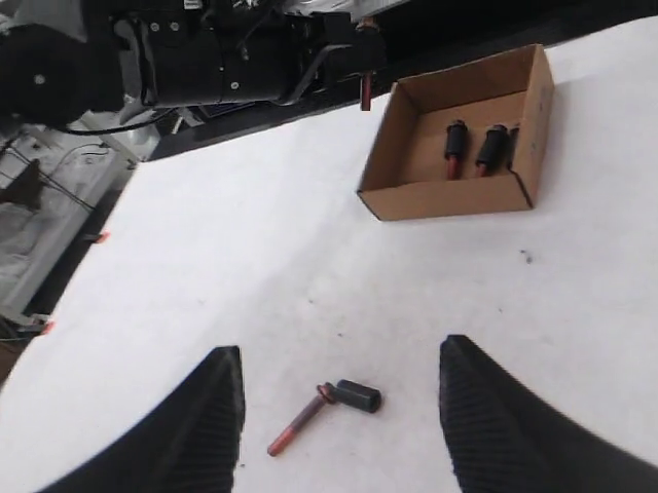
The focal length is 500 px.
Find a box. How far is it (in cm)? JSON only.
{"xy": [452, 198], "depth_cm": 42.6}
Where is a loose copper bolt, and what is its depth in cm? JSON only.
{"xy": [298, 421], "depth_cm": 40.7}
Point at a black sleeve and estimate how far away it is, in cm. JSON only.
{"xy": [359, 393], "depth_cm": 38.2}
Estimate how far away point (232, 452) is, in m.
0.088
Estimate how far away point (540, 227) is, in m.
0.389
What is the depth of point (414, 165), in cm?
50.5
